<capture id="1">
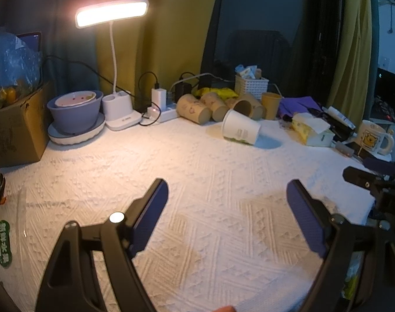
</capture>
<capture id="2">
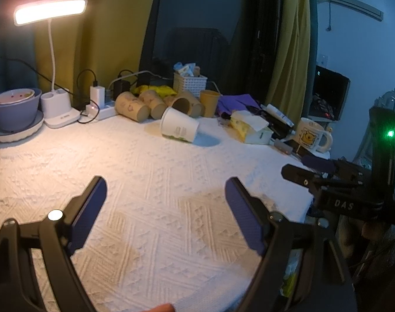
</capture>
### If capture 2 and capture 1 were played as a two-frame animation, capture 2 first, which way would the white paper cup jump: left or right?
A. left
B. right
B.

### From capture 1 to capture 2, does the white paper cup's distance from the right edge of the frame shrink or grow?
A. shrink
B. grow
B.

